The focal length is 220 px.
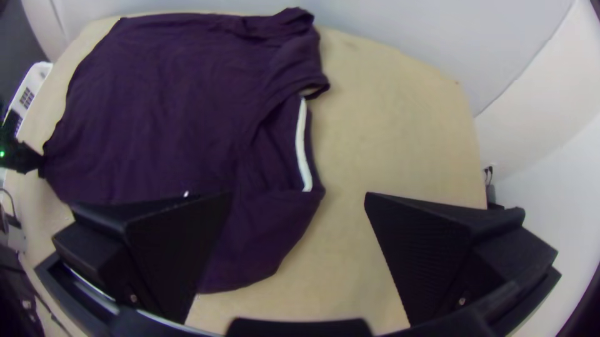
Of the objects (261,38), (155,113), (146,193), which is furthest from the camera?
(261,38)

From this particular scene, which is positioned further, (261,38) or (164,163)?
(261,38)

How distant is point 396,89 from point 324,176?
22.1 cm

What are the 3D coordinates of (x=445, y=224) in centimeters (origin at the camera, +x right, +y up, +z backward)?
(4.2, -2.4, -4.9)

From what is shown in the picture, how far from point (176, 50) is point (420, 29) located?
0.54m

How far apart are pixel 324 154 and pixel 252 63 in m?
0.18

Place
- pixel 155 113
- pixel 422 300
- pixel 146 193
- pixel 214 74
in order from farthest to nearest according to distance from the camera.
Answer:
pixel 214 74, pixel 155 113, pixel 146 193, pixel 422 300

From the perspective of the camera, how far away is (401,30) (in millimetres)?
425

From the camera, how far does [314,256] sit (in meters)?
0.22

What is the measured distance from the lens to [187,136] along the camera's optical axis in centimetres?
25.7

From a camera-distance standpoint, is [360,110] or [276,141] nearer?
[276,141]

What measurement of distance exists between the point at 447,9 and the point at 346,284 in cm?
57.0

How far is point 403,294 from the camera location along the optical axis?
64 mm

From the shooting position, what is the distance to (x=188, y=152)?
24.7cm

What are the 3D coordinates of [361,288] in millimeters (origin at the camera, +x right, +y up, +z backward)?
(73, -175, -208)

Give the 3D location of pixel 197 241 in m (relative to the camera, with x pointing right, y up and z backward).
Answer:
(-0.039, -0.038, -0.069)

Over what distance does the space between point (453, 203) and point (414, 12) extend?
41.1 centimetres

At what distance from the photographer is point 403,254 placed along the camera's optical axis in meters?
0.07

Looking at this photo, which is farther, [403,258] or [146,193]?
[146,193]

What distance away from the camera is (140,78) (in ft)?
0.95

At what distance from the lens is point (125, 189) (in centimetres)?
21.0

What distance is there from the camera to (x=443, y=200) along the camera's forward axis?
0.892 ft

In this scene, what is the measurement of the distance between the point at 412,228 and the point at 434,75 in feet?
1.54
